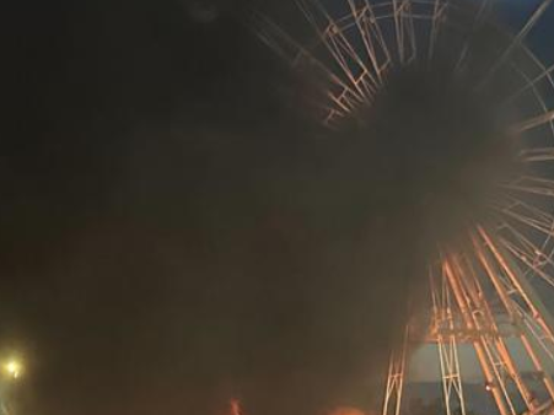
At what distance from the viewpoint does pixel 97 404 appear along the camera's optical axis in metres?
36.3

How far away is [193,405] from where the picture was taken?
1370 inches

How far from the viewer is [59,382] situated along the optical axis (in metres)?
36.7

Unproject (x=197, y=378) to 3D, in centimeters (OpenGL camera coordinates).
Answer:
(-224, -488, -3495)

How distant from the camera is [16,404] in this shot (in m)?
38.2

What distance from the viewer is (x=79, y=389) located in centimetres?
3640

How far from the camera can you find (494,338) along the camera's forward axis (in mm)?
32838

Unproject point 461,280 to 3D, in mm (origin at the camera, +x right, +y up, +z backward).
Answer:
(5001, -1977, -32514)

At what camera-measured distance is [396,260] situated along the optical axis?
1325 inches

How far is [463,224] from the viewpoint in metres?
32.2

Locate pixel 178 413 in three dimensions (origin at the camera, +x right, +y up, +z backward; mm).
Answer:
(-2748, -5827, -34832)

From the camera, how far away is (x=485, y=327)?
32753 millimetres
